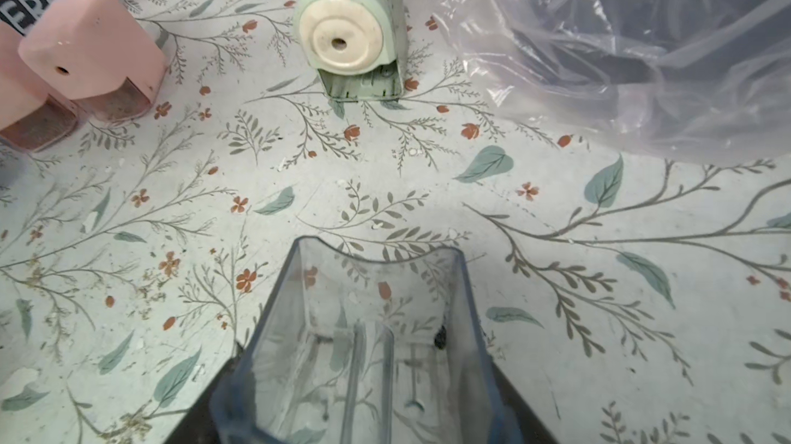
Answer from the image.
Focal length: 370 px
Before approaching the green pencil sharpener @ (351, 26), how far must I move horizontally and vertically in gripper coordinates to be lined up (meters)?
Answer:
Move 0.006 m left and 0.066 m up.
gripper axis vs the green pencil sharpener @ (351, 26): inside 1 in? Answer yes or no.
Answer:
No
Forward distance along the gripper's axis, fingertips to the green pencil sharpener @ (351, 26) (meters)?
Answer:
0.145 m in the pointing direction.
